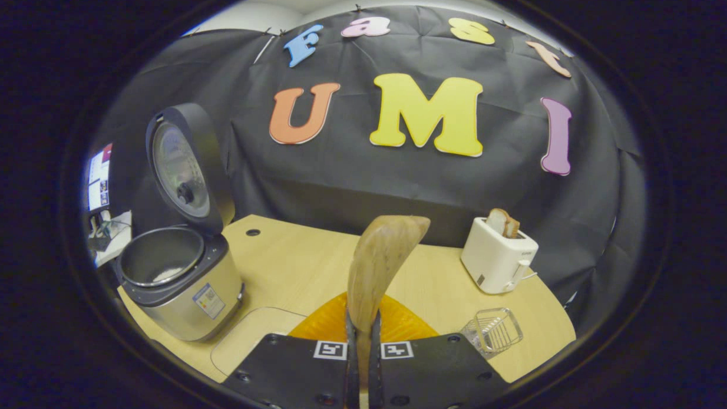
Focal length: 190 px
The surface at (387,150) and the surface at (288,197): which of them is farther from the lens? The surface at (288,197) sits farther back.
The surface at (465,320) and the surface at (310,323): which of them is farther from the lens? The surface at (465,320) sits farther back.
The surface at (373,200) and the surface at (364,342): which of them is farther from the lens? The surface at (373,200) sits farther back.
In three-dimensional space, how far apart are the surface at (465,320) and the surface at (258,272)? About 512 mm, straight-line.
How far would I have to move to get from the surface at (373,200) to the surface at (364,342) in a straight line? About 605 mm.
